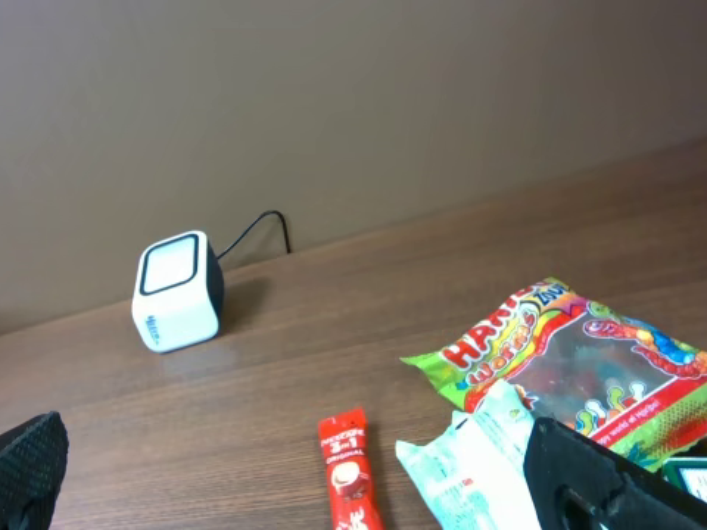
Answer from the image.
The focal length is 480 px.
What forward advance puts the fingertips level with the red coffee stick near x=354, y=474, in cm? 13.5 cm.
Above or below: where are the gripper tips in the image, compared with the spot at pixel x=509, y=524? Above.
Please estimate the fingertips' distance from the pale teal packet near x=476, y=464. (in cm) 19.3 cm.
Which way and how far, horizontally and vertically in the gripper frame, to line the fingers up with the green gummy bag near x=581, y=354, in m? 0.172 m to the right / 0.098 m down.
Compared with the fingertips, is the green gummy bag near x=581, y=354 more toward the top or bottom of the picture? Top.
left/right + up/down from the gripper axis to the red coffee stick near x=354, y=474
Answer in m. 0.034 m to the right / 0.161 m down.
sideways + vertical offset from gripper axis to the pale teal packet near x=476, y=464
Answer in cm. 9.4 cm to the right / 12.7 cm down.
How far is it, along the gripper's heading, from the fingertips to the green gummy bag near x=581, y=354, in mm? 168 mm.
